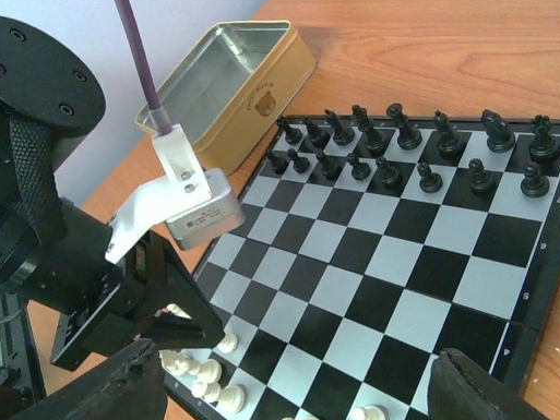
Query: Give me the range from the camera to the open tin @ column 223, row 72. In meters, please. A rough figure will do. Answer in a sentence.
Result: The distance from the camera to the open tin @ column 223, row 72 is 0.62 m.
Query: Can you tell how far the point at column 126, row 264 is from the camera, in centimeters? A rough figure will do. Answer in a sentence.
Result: The estimated depth of the point at column 126, row 264 from the camera is 23 cm.
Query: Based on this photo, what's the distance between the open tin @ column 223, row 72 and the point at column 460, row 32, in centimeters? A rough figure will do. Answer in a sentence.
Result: In the real scene, the open tin @ column 223, row 72 and the point at column 460, row 32 are separated by 34 cm, point to point.
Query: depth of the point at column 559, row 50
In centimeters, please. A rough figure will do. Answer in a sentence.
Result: The range from the camera to the point at column 559, row 50 is 32 cm.
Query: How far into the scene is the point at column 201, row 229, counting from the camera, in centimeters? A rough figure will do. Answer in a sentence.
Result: The point at column 201, row 229 is at a depth of 24 cm.
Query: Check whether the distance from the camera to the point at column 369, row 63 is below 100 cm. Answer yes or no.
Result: yes
